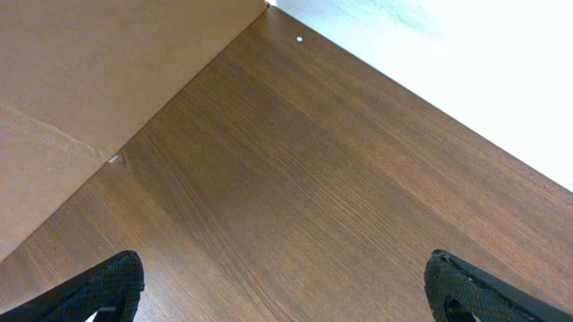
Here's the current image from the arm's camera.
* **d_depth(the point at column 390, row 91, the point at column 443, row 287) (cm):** 42.3
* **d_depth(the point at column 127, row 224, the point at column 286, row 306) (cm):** 6.4
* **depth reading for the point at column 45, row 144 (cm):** 41.5
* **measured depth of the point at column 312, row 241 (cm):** 44.0
